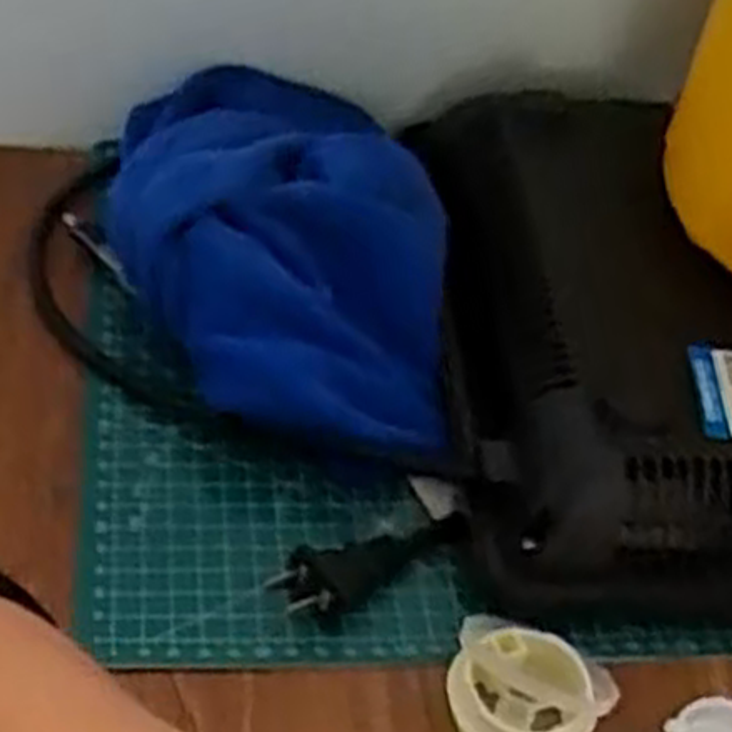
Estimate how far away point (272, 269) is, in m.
0.495
